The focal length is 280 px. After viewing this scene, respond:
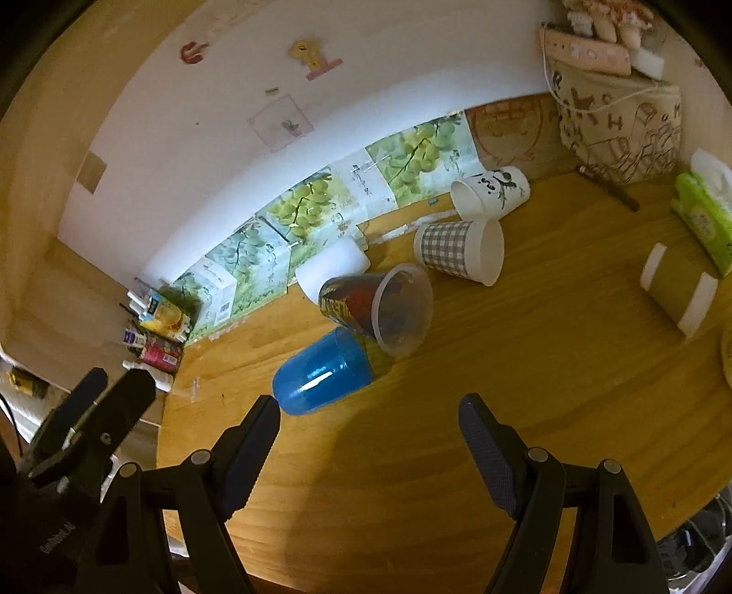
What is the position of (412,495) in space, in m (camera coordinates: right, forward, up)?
(0.040, 0.229, -0.164)

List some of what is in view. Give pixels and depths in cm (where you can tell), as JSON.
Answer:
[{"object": "clear patterned cup", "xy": [380, 311]}, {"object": "brown sleeved cup", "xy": [680, 290]}, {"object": "panda-print cup", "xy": [490, 188], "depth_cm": 27.0}, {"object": "checked paper cup", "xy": [460, 251], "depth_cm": 25.7}, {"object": "white cup", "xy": [332, 267], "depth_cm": 34.8}]

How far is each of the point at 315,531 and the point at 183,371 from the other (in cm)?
46.6

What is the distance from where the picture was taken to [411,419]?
26.5 cm

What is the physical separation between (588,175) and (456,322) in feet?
0.98

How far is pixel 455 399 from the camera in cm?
25.4

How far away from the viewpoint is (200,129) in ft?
0.91

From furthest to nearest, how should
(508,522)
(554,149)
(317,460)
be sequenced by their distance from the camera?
1. (554,149)
2. (317,460)
3. (508,522)

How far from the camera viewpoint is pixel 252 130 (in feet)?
0.99

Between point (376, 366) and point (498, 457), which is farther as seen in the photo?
point (376, 366)

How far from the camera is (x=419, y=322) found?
0.974ft

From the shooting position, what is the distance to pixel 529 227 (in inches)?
11.53

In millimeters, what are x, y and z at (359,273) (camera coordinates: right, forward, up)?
(-14, 358, 63)

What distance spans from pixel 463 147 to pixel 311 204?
261 millimetres

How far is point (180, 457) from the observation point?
41.3 cm

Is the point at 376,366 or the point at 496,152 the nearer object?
the point at 376,366

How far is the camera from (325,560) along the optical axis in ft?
0.74

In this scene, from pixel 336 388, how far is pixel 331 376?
0.01 metres
